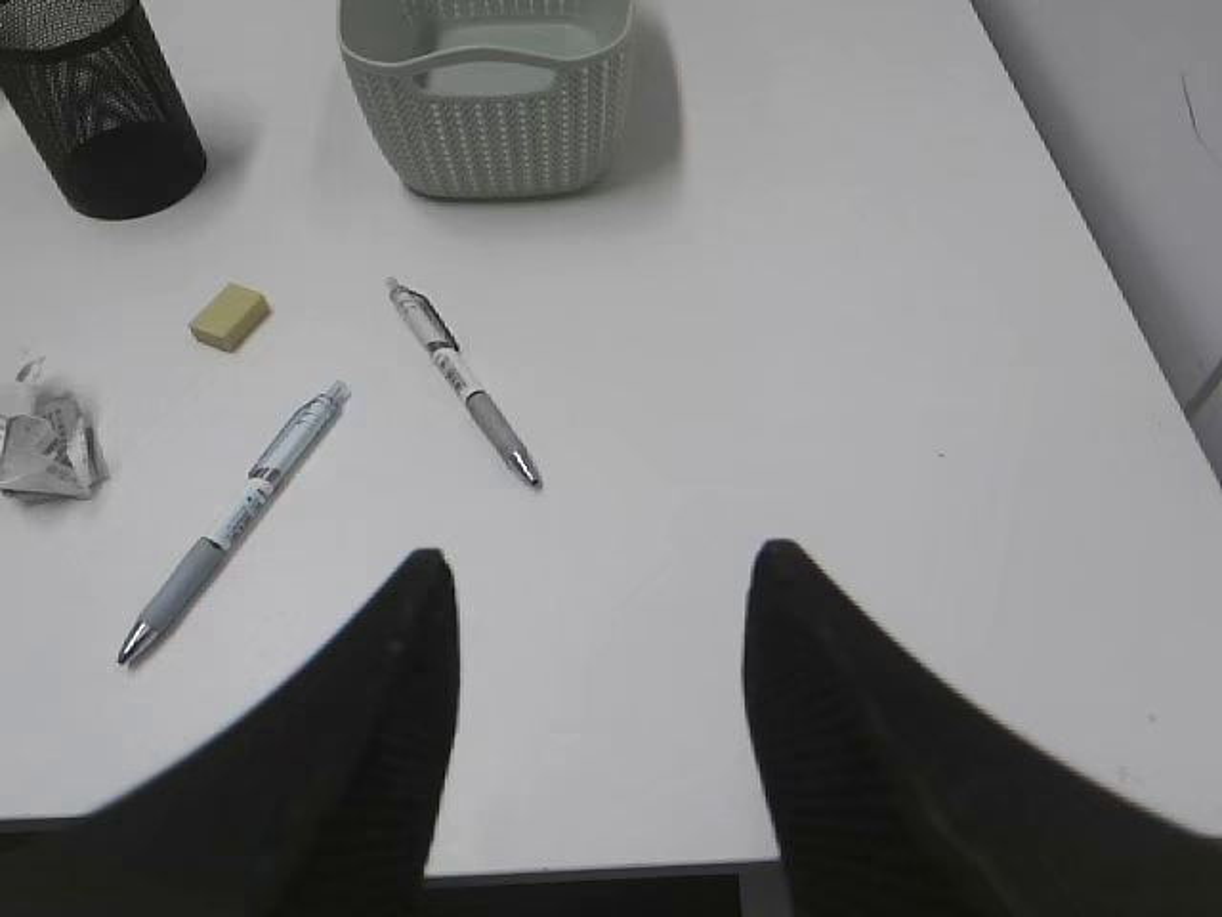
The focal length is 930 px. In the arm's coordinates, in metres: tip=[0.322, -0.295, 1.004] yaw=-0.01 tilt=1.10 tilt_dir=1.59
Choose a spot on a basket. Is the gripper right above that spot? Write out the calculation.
Basket: at (485, 86)
Where the gripper would land: below the picture
Error right in the picture ≈ -0.063 m
Error up in the picture ≈ 0.370 m
Picture right, in the arm's axes = (cos(yaw), sin(yaw)) = (cos(-0.01), sin(-0.01)) = (1.000, -0.010)
Picture up, in the arm's axes = (-sin(yaw), cos(yaw)) = (0.010, 1.000)
Move = error right × picture right + error up × picture up = -0.063 × (1.000, -0.010) + 0.370 × (0.010, 1.000) = (-0.059, 0.371) m
Goal = tip + move = (0.322, -0.295) + (-0.059, 0.371) = (0.263, 0.076) m
Length of the move = √((-0.059)² + 0.371²) = 0.376 m
Lined up (within 0.02 m)? 0.376 ≥ 0.02, so no
